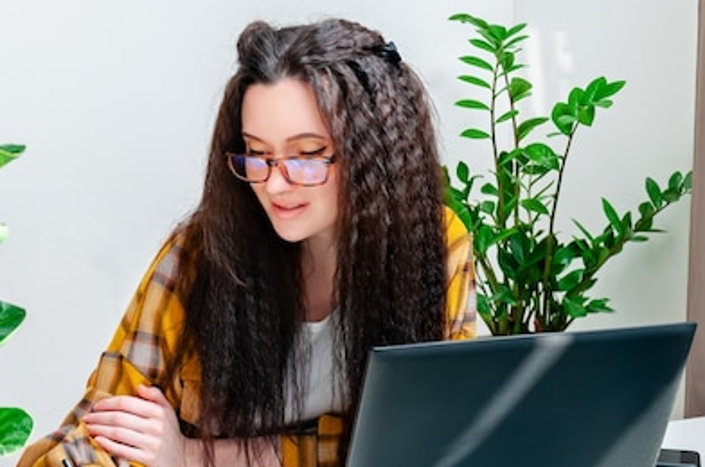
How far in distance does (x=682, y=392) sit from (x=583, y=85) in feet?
2.33

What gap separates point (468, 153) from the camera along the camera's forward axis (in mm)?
3264

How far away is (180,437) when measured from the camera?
5.02ft

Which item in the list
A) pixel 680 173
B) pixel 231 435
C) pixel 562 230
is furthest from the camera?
pixel 562 230

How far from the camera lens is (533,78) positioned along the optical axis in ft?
10.0

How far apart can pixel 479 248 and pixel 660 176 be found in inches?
15.8

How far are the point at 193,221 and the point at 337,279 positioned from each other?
21 centimetres

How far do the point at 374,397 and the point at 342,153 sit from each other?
555 millimetres

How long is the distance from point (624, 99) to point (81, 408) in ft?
5.15

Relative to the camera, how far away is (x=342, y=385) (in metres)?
1.67

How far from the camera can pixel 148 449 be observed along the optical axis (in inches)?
57.4

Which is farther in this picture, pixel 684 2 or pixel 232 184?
pixel 684 2

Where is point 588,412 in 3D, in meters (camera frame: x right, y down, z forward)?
(0.23, 0.17, 1.26)

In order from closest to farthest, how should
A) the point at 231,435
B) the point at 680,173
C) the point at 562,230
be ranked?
the point at 231,435 → the point at 680,173 → the point at 562,230

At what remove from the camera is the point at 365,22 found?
3.11 metres

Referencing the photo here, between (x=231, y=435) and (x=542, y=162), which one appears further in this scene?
(x=542, y=162)

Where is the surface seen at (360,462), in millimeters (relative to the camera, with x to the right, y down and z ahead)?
(7, 201, 1145)

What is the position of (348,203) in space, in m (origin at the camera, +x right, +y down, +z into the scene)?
(-0.01, -0.04, 1.65)

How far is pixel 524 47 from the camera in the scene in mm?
3109

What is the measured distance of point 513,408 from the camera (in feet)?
3.94

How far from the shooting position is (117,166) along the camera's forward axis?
281 cm

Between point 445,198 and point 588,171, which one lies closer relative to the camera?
point 445,198

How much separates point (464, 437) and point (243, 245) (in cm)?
59
